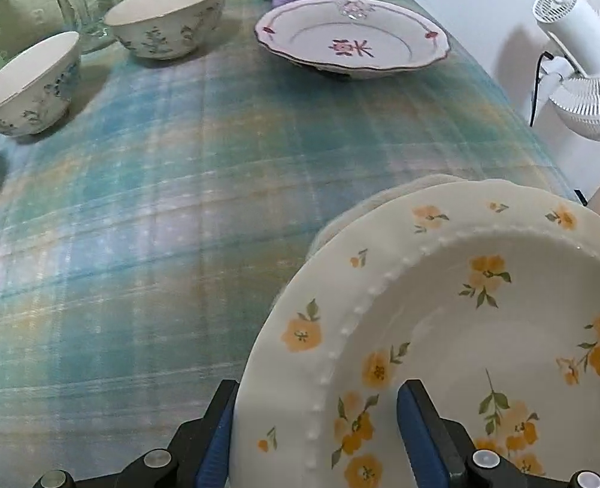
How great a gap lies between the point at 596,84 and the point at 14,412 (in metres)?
0.804

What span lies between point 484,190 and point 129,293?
18.8 centimetres

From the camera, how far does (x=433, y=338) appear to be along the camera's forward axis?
128mm

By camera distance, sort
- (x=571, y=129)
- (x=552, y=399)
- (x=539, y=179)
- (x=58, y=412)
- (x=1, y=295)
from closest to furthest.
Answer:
1. (x=552, y=399)
2. (x=58, y=412)
3. (x=1, y=295)
4. (x=539, y=179)
5. (x=571, y=129)

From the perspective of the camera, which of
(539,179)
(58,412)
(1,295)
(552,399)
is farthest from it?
(539,179)

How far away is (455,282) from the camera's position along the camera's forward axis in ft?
0.429

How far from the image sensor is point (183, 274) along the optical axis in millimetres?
198

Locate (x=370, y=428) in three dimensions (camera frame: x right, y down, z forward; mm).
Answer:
(23, 61, 109)

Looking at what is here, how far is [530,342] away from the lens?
127 millimetres

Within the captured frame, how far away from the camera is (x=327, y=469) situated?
0.092m

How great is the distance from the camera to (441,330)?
0.129 metres

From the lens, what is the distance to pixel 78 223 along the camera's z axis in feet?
0.733

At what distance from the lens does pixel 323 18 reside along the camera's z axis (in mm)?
344

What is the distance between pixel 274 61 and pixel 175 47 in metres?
0.096

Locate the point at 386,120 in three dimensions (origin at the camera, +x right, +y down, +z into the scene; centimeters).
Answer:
(6.4, -9.5, 26.4)

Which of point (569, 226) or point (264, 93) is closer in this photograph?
point (569, 226)

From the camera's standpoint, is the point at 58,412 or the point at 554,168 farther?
the point at 554,168

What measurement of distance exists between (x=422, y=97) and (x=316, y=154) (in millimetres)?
119

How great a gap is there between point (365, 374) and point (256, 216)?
0.128 metres

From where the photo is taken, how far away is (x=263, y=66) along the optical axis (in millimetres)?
313

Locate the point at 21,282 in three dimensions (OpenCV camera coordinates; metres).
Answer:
(-0.194, 0.019, 0.201)

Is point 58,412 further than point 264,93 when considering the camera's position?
No

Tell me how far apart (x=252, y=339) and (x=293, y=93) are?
204 millimetres
